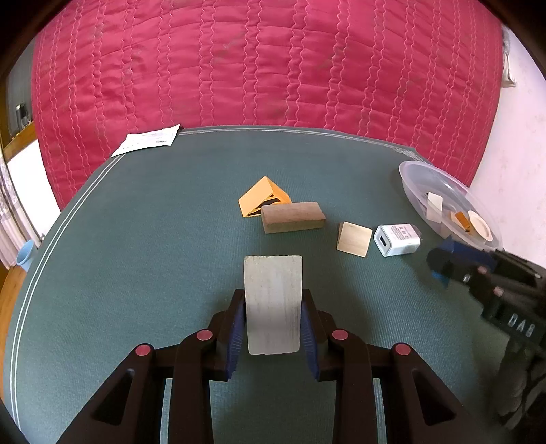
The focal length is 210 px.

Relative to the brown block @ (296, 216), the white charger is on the right in the image.
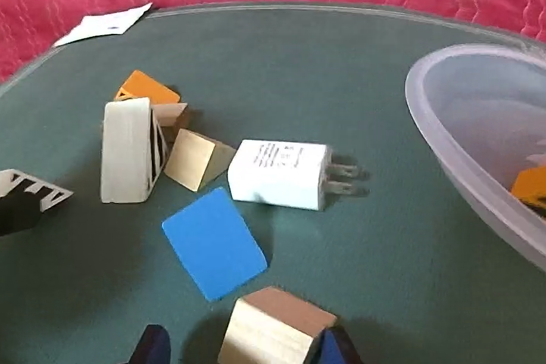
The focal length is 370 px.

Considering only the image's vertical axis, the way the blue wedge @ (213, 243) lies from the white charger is down.
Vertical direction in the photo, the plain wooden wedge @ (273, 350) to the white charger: up.
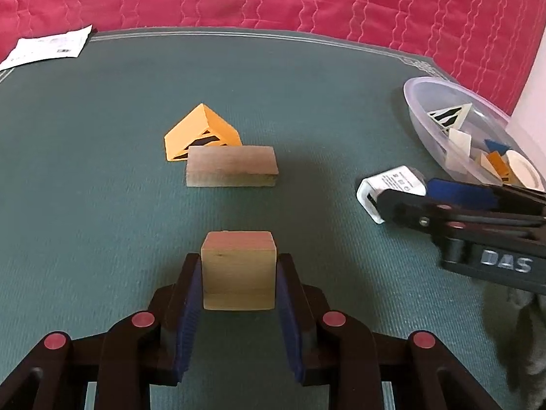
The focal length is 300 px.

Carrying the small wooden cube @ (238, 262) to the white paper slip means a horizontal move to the left in the frame.
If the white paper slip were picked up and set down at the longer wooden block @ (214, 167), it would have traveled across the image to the right.
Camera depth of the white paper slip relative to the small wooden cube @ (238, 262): farther.
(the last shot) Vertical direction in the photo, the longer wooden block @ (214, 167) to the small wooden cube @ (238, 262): down.
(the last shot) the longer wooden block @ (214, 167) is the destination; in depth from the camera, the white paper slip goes closer
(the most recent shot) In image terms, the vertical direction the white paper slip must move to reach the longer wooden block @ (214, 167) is down.
